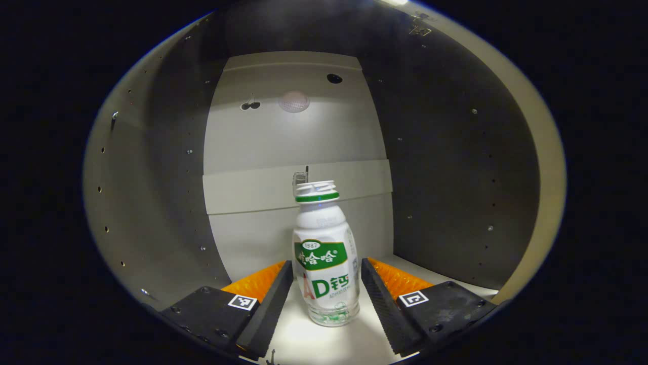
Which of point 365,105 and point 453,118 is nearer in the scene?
point 453,118

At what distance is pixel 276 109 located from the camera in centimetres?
27.2

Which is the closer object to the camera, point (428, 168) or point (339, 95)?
point (428, 168)

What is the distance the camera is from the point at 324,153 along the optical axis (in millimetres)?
289

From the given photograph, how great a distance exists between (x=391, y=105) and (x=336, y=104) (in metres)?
0.113

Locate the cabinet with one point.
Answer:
(152,192)

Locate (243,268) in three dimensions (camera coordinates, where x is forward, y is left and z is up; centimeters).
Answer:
(23.9, 14.9, -17.9)

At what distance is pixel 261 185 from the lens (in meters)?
0.258

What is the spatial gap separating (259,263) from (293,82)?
1.373 feet

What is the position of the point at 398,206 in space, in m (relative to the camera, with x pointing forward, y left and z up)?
(0.294, -0.150, -0.050)

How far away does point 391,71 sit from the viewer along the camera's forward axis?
0.223 metres

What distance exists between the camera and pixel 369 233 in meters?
0.303

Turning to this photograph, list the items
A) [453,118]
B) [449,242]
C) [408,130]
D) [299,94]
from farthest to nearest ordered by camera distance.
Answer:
1. [299,94]
2. [408,130]
3. [449,242]
4. [453,118]

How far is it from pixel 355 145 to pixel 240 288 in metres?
0.305

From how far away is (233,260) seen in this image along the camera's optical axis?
0.772 ft

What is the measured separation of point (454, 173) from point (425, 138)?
0.256ft

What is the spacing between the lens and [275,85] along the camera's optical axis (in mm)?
274

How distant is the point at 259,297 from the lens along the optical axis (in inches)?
3.03

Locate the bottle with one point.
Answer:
[326, 263]
